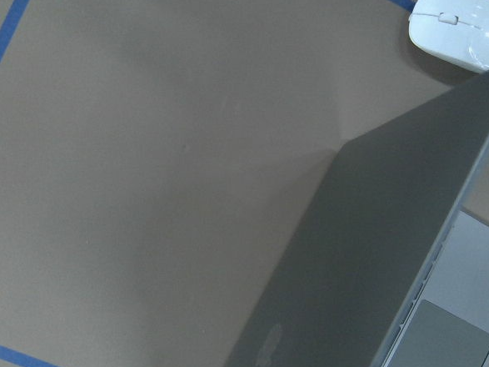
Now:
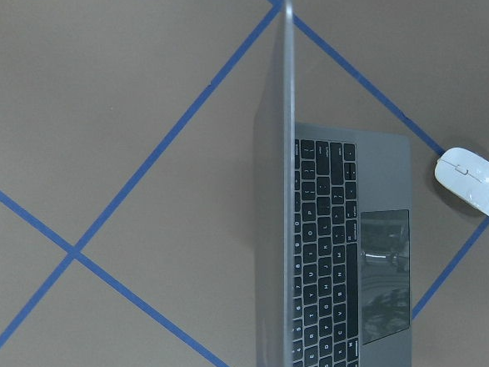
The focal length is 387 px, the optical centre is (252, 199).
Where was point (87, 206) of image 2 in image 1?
out of view
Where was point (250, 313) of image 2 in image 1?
[192, 320]
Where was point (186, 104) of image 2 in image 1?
out of view
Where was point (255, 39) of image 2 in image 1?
out of view
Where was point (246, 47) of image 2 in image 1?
out of view
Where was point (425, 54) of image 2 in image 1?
out of view
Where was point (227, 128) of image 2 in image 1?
[73, 45]
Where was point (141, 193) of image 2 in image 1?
out of view
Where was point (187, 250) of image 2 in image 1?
[66, 252]
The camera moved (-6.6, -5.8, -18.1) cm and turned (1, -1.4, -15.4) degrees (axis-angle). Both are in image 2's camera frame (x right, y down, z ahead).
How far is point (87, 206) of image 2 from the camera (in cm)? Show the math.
In image 1: out of view, so can't triangulate
Depth by eye ≈ 47.9 cm
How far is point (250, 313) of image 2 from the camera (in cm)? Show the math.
In image 1: (192, 320)
Lens distortion: small
Corrected for the turn = (192, 320) rotated by (-1, 1.4, 15.4) degrees = (170, 308)
Disparity in x = 170 - 250 = -80 px
Pixels from centre = 170 - 252 = -82 px
Depth = (focal length × move right - pixels from centre × move ahead) / disparity = (387 × (-6.6) - (-82) × (-18.1)) / (-80) = (-2554.2 - 1484.2) / (-80) = -4038.4 / (-80) = 50.5 cm
